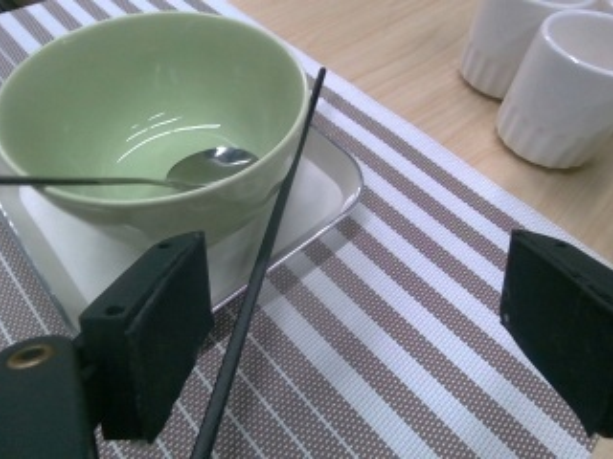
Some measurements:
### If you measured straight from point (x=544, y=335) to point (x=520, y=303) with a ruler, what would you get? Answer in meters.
Around 0.010 m

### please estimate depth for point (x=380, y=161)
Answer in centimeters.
Around 24.6 cm

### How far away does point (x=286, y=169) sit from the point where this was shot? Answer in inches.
Around 7.0 in

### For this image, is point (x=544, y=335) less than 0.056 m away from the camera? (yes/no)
No

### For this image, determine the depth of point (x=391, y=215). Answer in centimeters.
Around 22.3 cm

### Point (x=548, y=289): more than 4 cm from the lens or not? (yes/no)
Yes

